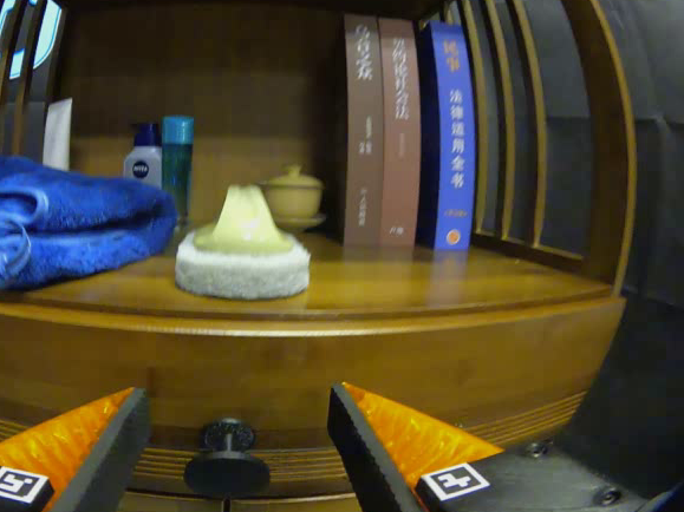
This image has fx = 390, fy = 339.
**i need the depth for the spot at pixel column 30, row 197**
about 160 millimeters

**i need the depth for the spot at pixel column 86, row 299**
about 150 millimeters

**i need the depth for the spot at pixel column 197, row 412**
about 152 millimeters

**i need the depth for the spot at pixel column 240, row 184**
about 479 millimeters

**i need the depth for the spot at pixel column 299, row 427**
about 166 millimeters

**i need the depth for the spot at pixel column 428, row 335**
about 175 millimeters

